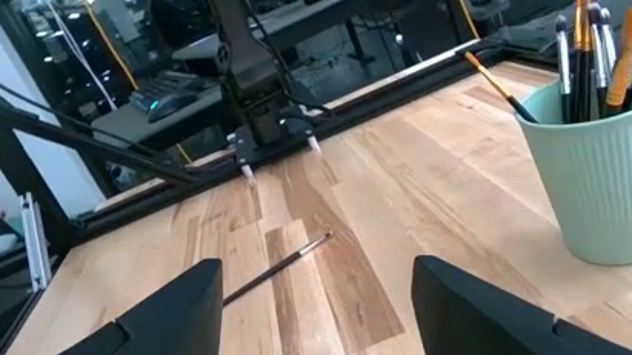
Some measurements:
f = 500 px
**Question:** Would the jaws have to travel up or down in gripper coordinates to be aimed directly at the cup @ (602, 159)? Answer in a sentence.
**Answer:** Shift down.

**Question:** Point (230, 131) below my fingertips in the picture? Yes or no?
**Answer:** No.

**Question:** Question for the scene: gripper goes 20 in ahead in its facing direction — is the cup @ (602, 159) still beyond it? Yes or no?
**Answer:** no

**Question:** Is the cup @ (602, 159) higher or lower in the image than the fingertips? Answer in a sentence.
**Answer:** In the image, the cup @ (602, 159) appears higher than the fingertips.

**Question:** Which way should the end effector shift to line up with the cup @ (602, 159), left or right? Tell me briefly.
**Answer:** Right, I think.

